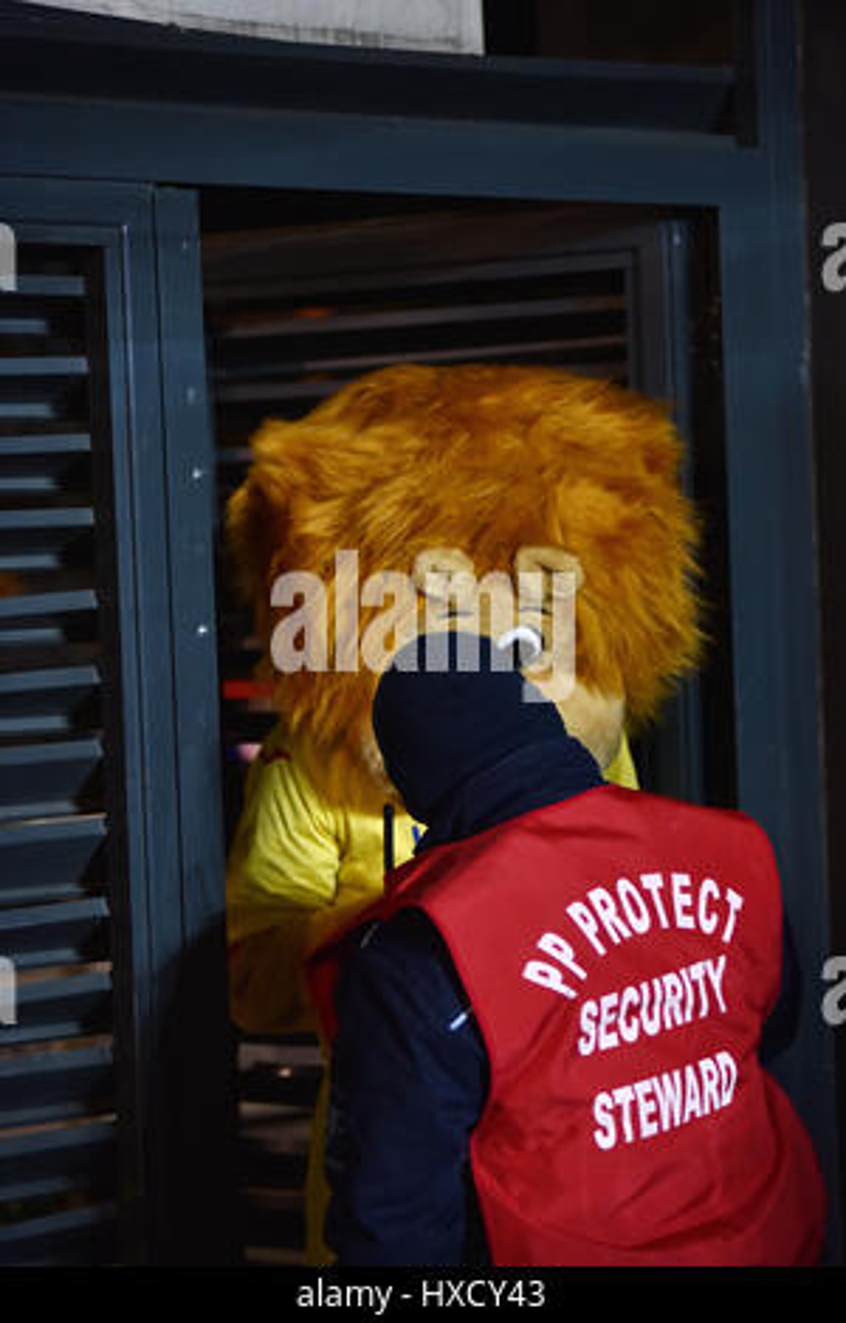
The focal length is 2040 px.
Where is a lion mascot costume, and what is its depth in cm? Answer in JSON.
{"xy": [432, 537], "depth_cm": 265.8}
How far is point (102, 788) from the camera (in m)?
2.619
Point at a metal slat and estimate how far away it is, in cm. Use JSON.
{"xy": [415, 317], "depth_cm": 310.0}
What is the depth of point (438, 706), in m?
2.363
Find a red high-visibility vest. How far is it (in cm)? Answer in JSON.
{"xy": [621, 1033], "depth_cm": 236.5}
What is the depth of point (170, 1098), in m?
2.604
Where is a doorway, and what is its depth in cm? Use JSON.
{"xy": [438, 308], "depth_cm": 310.1}
